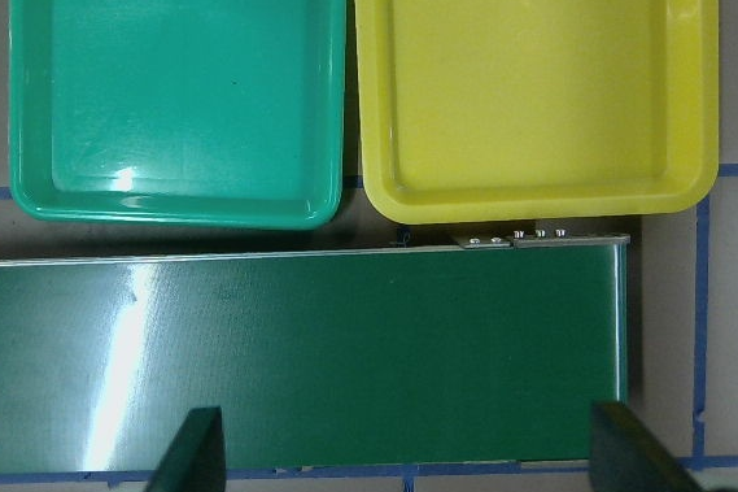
**my fingertips and the green tray near column 178, row 14, less than 500 millimeters apart?**
Yes

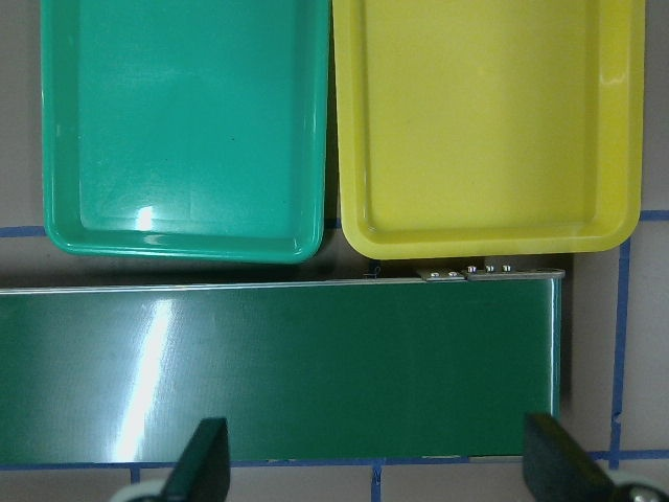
**my fingertips and the green tray near column 184, row 107, less than 800 millimeters apart?**
Yes

